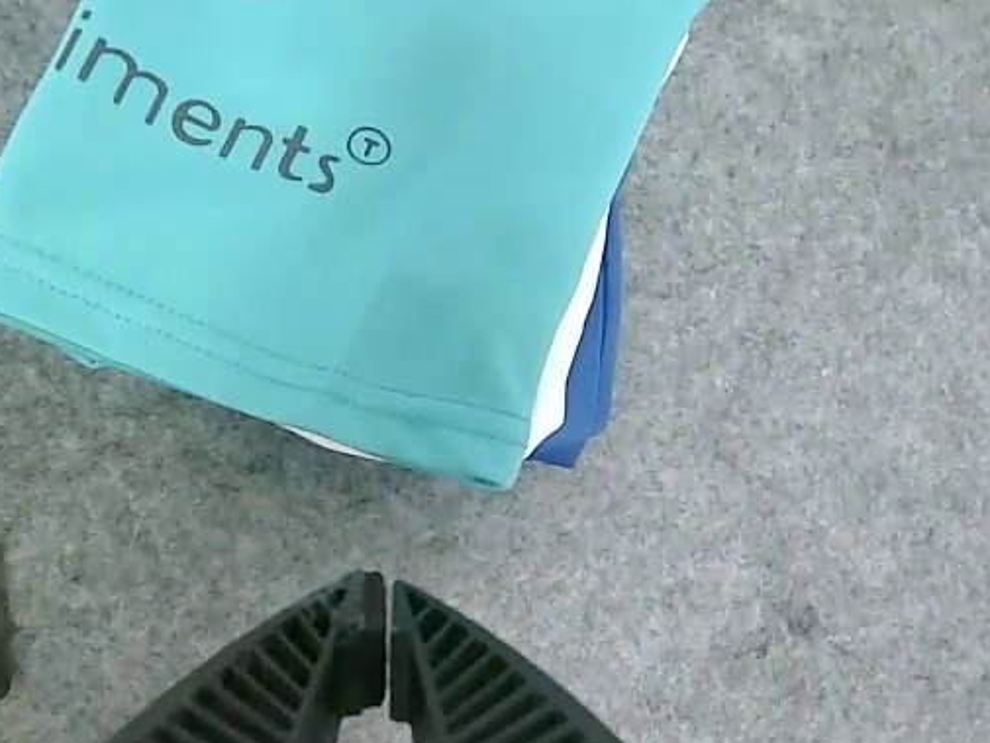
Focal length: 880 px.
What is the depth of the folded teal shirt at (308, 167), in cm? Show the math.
Physical size ≈ 16.9 cm
Opposite edges: (31, 101), (622, 242)
Size in pixels = √((622 - 31)² + (242 - 101)²) = 608 px
Distance from the camera = focal length · physical size / size in pixels = 880 · 16.9 / 608 = 24.5 cm
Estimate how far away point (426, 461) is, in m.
0.218
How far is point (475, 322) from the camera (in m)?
0.221
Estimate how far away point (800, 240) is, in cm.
33.4
